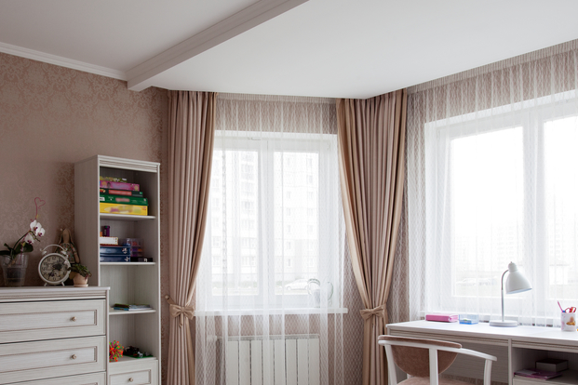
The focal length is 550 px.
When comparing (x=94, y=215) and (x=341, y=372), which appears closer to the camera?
(x=94, y=215)

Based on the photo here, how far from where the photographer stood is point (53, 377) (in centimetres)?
310

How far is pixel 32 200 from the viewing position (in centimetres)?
363

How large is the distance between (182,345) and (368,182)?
2021 millimetres

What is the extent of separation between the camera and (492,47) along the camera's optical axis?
12.1 feet

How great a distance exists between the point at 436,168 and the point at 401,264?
0.82 m

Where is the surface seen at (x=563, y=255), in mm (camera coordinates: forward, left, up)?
(3683, -1745, -413)

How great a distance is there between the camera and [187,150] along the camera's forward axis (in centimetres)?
434

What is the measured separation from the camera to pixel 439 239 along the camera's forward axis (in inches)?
170

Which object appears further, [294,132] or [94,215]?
[294,132]

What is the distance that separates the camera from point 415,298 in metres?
4.43

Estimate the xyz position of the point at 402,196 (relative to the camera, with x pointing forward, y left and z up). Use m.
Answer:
(4.56, -0.91, -0.04)

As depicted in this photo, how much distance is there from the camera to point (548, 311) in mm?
3716

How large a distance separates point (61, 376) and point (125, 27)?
2182mm

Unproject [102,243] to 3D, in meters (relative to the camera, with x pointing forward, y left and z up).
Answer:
(3.74, 1.31, -0.36)

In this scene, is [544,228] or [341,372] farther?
[341,372]

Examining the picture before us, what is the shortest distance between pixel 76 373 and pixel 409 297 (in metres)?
2.61

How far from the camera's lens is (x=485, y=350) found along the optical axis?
3726 millimetres

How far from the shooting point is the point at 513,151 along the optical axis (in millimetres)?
3994

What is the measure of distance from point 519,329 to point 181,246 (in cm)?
242

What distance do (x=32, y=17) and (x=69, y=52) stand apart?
0.57 m
